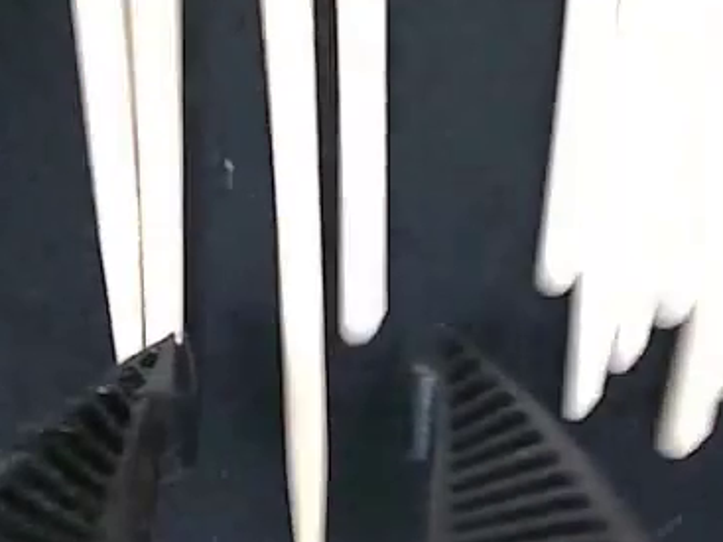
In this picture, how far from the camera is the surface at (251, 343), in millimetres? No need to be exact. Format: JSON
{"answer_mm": 135}

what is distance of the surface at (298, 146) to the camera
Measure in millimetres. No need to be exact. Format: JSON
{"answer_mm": 120}

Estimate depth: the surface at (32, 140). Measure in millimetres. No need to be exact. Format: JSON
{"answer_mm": 116}

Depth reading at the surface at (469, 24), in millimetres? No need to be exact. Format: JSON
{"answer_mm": 116}

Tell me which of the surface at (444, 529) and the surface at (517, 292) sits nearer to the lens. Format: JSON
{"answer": "surface at (444, 529)"}

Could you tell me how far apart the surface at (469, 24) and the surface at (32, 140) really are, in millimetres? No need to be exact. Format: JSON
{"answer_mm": 60}

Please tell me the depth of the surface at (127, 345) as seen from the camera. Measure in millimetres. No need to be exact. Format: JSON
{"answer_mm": 133}

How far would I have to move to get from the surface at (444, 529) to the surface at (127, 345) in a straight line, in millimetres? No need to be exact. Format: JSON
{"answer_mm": 59}

